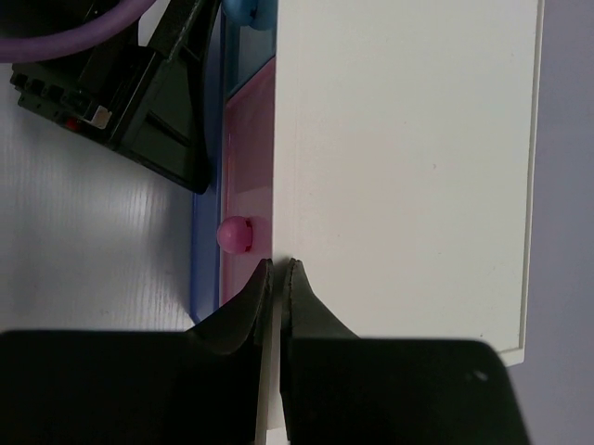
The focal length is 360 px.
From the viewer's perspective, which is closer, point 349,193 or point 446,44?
point 349,193

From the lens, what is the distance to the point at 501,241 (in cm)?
23.2

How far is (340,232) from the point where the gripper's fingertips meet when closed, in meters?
0.037

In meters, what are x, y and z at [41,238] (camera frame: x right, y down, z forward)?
(-0.171, 0.007, 0.241)

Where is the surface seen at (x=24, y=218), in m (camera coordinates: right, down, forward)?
(-0.179, -0.006, 0.236)

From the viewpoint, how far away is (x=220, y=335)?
0.245 ft

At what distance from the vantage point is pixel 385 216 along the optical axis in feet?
0.610

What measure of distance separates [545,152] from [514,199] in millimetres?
218

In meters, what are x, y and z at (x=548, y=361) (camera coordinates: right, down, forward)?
(0.269, 0.142, 0.384)

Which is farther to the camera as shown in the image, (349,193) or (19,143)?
(19,143)

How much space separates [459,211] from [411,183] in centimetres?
4.3

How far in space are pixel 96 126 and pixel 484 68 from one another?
220 mm

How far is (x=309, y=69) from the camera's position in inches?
6.34

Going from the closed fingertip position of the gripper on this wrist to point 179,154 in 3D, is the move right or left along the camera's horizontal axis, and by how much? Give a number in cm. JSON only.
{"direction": "left", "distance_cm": 6.1}

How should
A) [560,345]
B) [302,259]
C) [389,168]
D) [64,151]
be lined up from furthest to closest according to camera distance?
[560,345]
[64,151]
[389,168]
[302,259]

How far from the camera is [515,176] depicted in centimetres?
23.9

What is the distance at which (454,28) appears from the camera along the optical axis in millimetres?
207

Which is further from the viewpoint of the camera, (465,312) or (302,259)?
(465,312)

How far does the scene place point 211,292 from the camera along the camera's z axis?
9.17 inches

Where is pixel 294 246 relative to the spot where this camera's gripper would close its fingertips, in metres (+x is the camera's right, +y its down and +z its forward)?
(0.005, -0.009, 0.003)

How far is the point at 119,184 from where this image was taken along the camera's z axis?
0.260m

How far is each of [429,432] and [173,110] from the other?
19.5cm

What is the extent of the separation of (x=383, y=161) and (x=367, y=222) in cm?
3.2

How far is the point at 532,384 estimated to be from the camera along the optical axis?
1.305 ft

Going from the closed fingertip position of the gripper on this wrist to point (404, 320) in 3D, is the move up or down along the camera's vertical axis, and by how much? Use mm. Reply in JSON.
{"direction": "down", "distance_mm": 33}

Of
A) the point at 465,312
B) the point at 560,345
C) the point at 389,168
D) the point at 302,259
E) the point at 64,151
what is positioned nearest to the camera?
the point at 302,259

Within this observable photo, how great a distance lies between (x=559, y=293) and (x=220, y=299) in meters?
0.364
